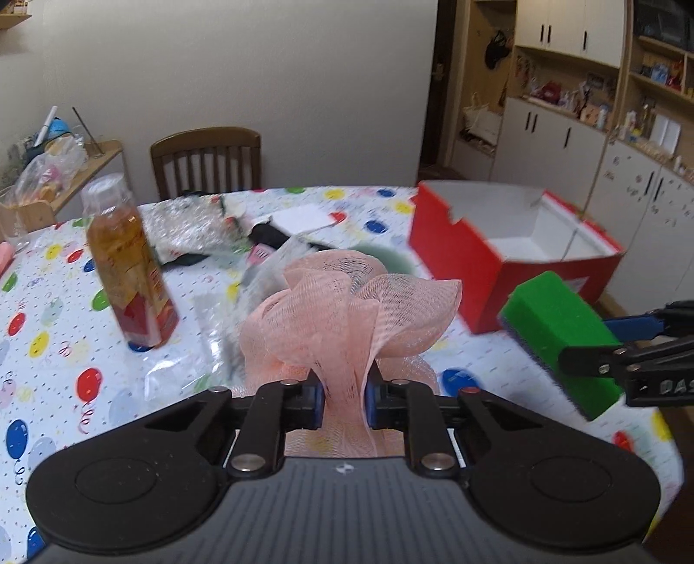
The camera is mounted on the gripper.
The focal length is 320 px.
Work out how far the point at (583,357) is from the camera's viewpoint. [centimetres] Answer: 15 cm
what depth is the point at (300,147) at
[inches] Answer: 49 in
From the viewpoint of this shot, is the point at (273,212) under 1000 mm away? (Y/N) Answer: Y
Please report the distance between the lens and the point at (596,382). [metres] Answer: 0.16 m
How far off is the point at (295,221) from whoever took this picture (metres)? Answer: 0.54 m
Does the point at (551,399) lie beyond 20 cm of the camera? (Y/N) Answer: Y
